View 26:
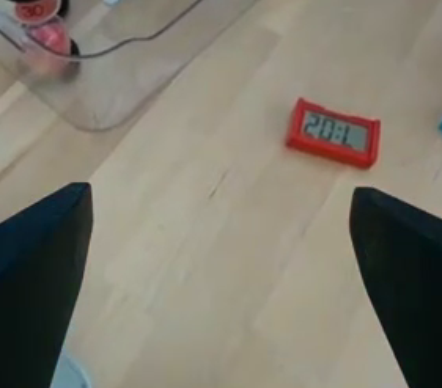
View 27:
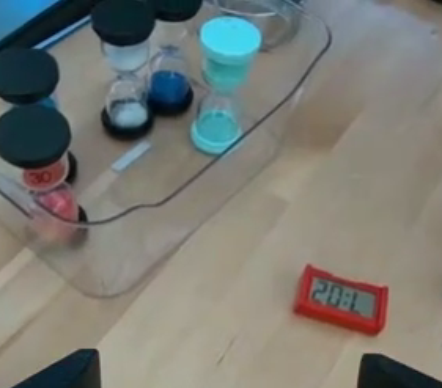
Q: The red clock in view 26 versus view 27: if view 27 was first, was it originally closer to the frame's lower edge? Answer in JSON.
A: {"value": "yes"}
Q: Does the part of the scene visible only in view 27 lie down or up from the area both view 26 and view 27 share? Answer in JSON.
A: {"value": "up"}
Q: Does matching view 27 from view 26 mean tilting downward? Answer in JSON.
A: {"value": "no"}
